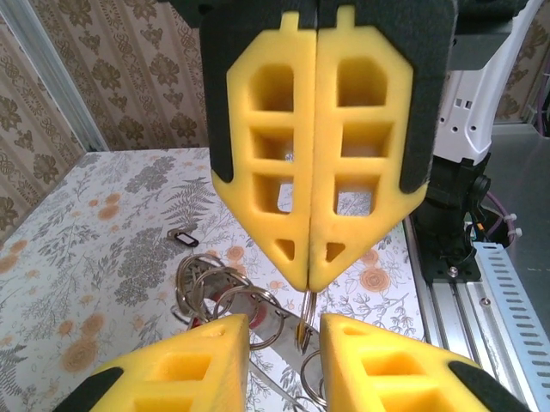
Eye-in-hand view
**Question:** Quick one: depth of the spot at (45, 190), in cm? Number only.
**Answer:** 74.4

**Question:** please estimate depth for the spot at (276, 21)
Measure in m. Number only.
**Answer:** 0.069

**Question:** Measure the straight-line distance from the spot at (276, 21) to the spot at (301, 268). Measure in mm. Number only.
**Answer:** 57

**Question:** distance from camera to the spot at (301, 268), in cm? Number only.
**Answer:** 8.5

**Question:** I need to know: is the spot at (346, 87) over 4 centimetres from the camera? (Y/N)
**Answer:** Y

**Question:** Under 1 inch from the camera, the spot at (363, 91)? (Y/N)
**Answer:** N

